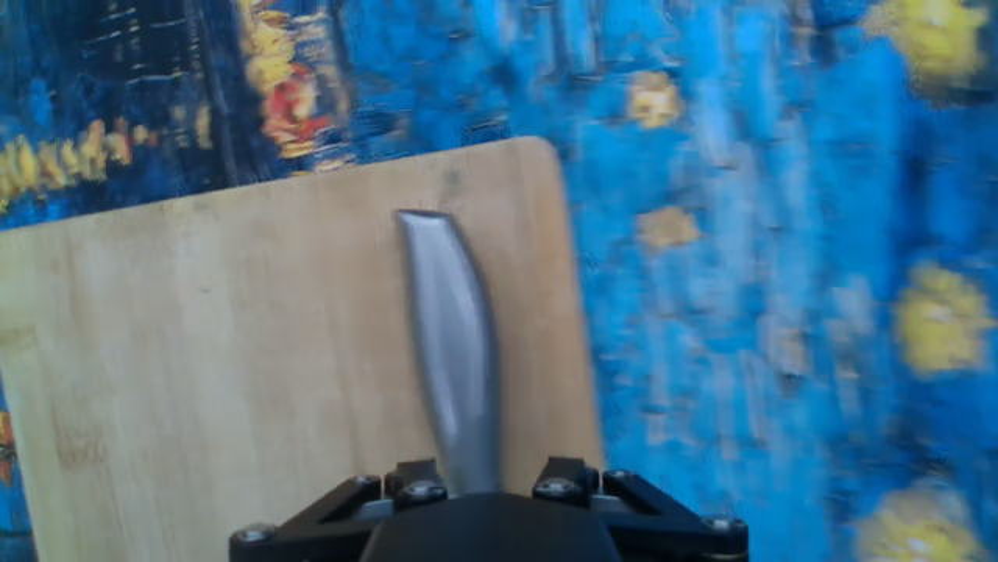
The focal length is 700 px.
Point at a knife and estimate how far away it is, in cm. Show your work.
Pixel: (448, 295)
Endpoints: (419, 356), (496, 343)
Apparent size = √((496 - 419)² + (356 - 343)²) = 78 px
Physical size ≈ 2.9 cm
Depth = focal length × physical size / apparent size = 700 × 2.9 / 78 = 26.0 cm
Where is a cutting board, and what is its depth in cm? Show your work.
Pixel: (209, 361)
Endpoints: (12, 413), (578, 312)
Apparent size = √((578 - 12)² + (413 - 312)²) = 575 px
Physical size ≈ 23.1 cm
Depth = focal length × physical size / apparent size = 700 × 23.1 / 575 = 28.1 cm
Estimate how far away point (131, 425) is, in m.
0.283
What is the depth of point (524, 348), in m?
0.282
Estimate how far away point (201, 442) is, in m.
0.283
